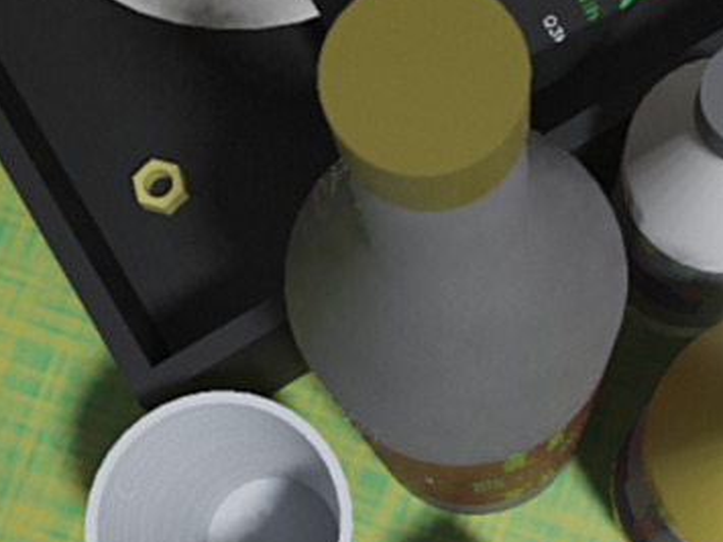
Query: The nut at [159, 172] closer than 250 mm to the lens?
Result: No
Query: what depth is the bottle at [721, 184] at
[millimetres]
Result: Its depth is about 370 mm.
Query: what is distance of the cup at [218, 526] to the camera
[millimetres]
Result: Approximately 487 mm.
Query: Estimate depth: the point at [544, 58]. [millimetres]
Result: Roughly 418 mm.
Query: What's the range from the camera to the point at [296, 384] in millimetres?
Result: Depth: 501 mm.
